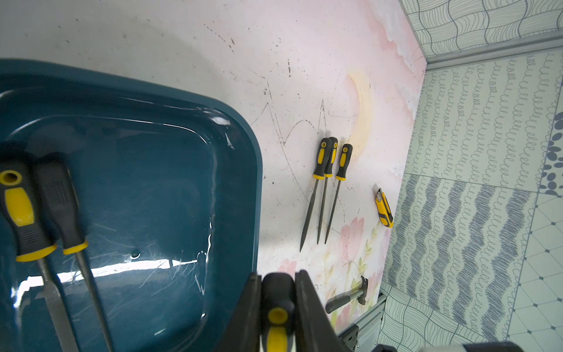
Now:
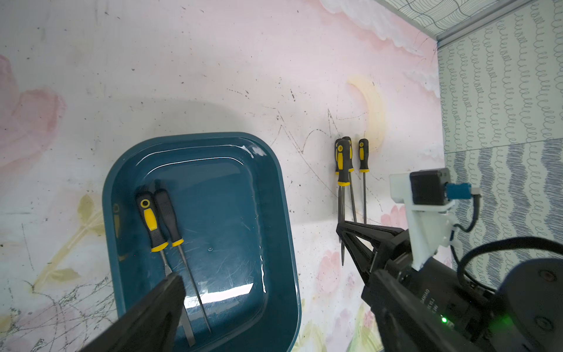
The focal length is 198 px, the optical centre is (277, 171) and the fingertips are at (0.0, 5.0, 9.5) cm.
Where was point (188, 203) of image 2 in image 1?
[106, 185]
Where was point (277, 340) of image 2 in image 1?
out of view
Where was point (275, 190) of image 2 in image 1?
[247, 190]
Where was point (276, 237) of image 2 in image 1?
[234, 247]
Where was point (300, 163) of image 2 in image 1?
[278, 156]
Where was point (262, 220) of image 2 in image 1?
[220, 222]
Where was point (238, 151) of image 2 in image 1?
[204, 125]
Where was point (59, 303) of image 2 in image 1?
out of view
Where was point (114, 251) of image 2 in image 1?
out of view
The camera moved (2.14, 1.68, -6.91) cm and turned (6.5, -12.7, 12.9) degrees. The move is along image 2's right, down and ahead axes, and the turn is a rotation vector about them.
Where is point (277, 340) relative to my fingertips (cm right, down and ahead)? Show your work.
In image 1: out of view, so can't triangulate
Depth ~ 23.3 cm
Right of the camera ~ 0.1 cm
Down from the camera ~ 18.7 cm
Offset = (right, down, depth) - fingertips = (0.1, 18.7, 23.3) - (0.0, 5.0, 9.5) = (0.1, 13.7, 13.8) cm
If I closed now, would that point be between the fingertips? no
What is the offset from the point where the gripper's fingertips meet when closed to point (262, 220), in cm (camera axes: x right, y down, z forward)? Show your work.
In image 1: (220, 222)
Lens distortion: small
Without the rotation = (220, 222) rotated by (-6.5, 12.7, -12.9) degrees = (279, 251)
Parallax in y = 251 - 220 = 31 px
Pixels from centre = 251 - 171 = 80 px
Depth = (focal length * move down - pixels from centre * move ahead) / parallax = (198 * 1.68 - 80 * (-6.91)) / 31 = (332.64 - (-552.8)) / 31 = 885.44 / 31 = 28.6 cm
Right of the camera ~ -2.1 cm
Down from the camera ~ 6.6 cm
Offset = (right, down, depth) - fingertips = (-2.1, 6.6, 28.6) - (0.0, 5.0, 9.5) = (-2.1, 1.6, 19.1) cm
If I closed now, would that point be between the fingertips? no
